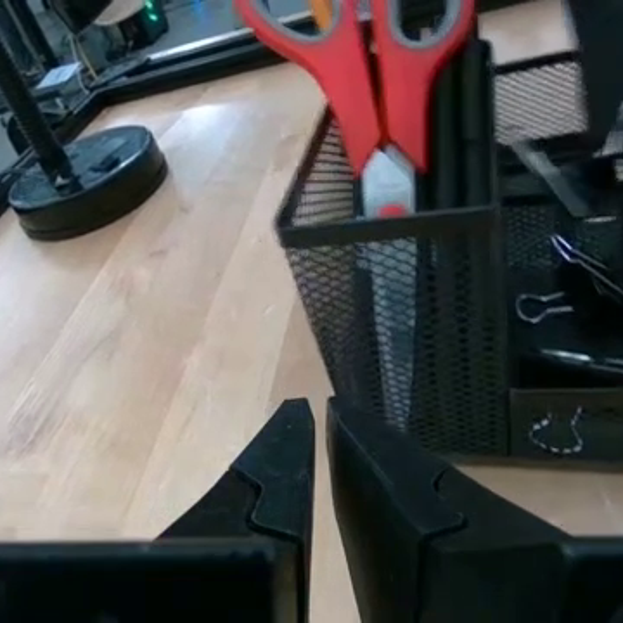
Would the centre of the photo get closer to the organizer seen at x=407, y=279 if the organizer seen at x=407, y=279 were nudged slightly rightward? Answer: No.
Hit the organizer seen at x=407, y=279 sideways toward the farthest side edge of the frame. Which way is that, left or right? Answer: Left.
